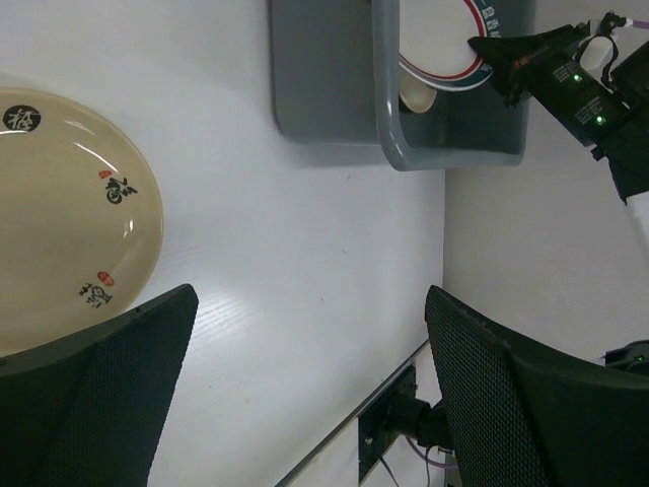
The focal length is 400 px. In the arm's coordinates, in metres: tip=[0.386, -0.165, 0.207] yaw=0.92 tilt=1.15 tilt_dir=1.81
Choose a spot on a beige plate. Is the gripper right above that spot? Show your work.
Beige plate: at (82, 205)
Spot straight below the gripper: (82, 256)
Offset right in the picture ≈ 0.001 m
Offset up in the picture ≈ 0.033 m
Picture right, in the arm's axes = (cos(yaw), sin(yaw)) = (cos(0.92), sin(0.92)) = (0.606, 0.796)
Picture up, in the arm's axes = (-sin(yaw), cos(yaw)) = (-0.796, 0.606)
Move = offset right × picture right + offset up × picture up = 0.001 × (0.606, 0.796) + 0.033 × (-0.796, 0.606) = (-0.026, 0.021) m
Goal = tip + move = (0.386, -0.165) + (-0.026, 0.021) = (0.360, -0.144) m
Distance to move = √((-0.026)² + 0.021²) = 0.033 m
Lined up (within 0.02 m)? 0.033 ≥ 0.02, so no
